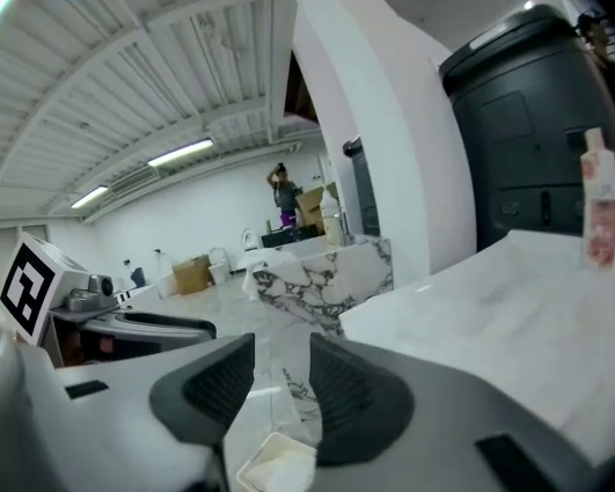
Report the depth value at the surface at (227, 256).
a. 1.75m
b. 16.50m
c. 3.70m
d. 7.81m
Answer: c
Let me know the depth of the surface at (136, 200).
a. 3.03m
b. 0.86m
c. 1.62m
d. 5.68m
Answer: a
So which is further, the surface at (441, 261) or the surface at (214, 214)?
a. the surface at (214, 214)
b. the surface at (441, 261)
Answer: a
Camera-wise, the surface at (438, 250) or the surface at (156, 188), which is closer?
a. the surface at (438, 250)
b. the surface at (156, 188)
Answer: a
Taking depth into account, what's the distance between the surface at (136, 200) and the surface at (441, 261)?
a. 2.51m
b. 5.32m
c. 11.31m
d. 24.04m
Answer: b
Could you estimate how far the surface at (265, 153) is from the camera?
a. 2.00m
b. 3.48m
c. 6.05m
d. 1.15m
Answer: b
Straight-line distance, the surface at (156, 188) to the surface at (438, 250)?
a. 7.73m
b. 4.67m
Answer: b
